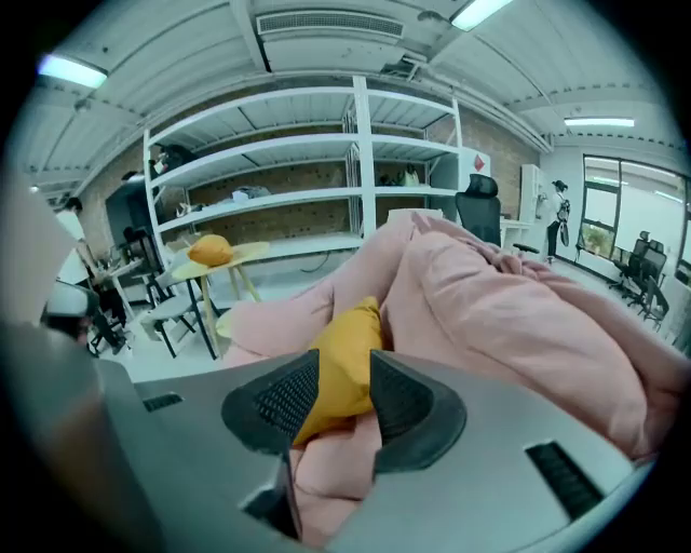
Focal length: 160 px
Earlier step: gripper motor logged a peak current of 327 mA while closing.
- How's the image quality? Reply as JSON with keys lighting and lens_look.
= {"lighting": "bright indoor", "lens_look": "fisheye with dark corners"}
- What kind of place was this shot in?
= It's an indoor workshop or office space with a pale floor and exposed ceiling beams.
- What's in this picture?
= A gripper's dark jaws are around or just in front of a yellow cushion-like item on a big pink padded seat or fabric heap, with white shelving, a small table and office chairs behind.
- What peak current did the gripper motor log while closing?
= It logged a peak of 327 mA.
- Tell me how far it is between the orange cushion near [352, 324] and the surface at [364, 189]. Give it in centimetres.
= 122
